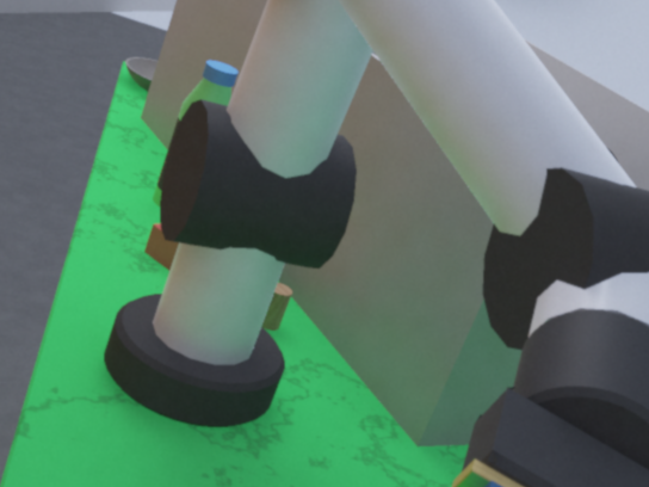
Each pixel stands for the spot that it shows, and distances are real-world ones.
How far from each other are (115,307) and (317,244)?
204 millimetres

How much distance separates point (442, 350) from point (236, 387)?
0.155 meters

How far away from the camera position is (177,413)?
0.694 meters

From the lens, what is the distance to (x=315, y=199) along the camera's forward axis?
2.187 ft

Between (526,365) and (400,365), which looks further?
(400,365)

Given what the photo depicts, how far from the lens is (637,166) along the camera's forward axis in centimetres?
112.3

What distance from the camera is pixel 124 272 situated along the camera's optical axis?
2.834 ft

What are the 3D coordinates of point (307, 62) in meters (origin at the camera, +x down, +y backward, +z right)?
(-0.105, -0.621, -0.010)

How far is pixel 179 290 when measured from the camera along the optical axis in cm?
70.1

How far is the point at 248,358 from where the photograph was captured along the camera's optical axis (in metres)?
0.733

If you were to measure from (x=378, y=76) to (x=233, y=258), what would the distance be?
24.5 centimetres

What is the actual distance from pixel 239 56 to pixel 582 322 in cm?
65.4

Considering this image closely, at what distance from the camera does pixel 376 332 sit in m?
0.826

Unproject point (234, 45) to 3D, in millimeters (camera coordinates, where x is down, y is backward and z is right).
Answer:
(-194, -1054, -89)

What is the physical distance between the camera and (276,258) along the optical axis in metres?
0.691

